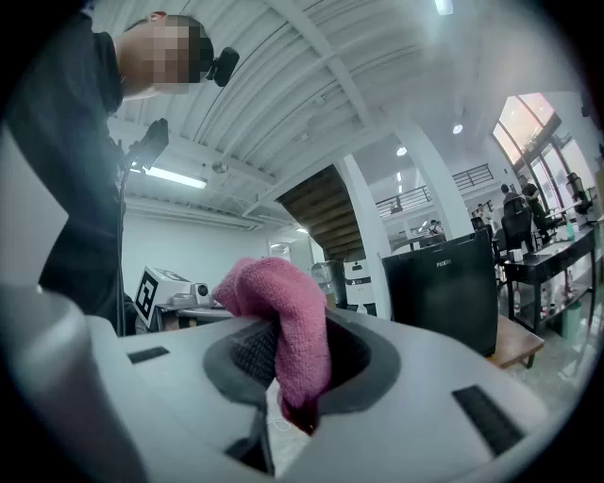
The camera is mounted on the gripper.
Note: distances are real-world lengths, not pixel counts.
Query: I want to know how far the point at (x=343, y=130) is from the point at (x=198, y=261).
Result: Around 3.43 m
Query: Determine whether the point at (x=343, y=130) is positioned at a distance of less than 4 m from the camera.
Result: Yes
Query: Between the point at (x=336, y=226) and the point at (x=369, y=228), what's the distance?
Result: Around 1.51 m
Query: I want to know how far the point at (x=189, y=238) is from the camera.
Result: Around 2.52 m
